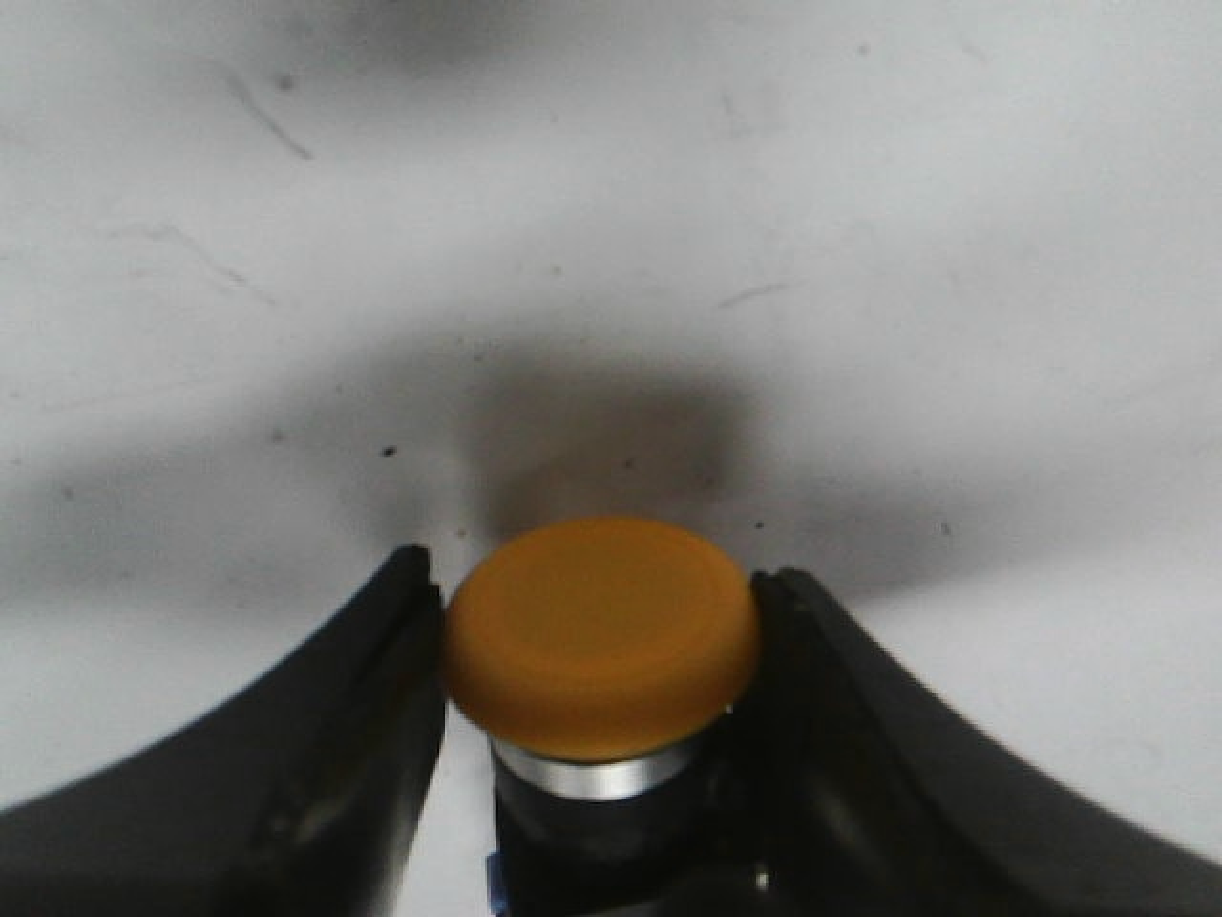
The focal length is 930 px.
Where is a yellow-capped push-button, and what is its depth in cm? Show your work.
Location: (604, 635)
Endpoints: (445, 639), (758, 639)
Apparent size = 758 - 445 = 313 px
True size: about 3.6 cm
Distance = focal length * true size / apparent size = 930 * 3.6 / 313 = 10.7 cm
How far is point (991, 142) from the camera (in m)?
0.125
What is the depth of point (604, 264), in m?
0.122
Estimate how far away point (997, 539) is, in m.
0.148
